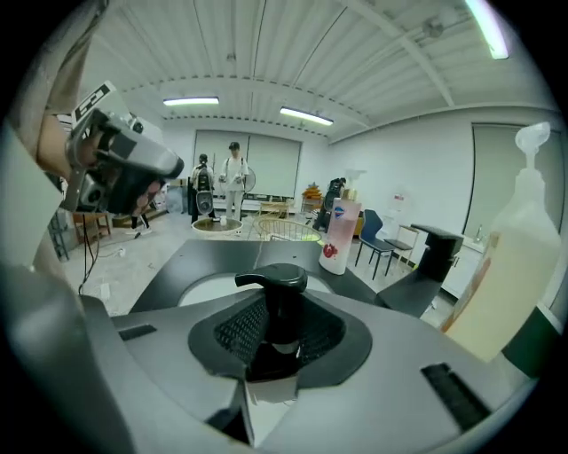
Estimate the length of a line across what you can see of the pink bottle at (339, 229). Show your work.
True span ≈ 6.1 cm
Endpoints: (328, 227), (352, 233)
Apparent span = √((352 - 328)² + (233 - 227)²) = 25 px
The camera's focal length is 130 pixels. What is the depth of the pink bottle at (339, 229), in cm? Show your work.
Depth = focal length × true span / apparent span = 130 × 6.1 / 25 = 31.7 cm
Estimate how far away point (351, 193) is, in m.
0.290
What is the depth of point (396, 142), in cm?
208.0
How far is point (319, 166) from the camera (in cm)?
454.5
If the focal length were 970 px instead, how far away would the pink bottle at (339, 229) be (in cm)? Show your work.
Depth = focal length × true span / apparent span = 970 × 6.1 / 25 = 236.7 cm
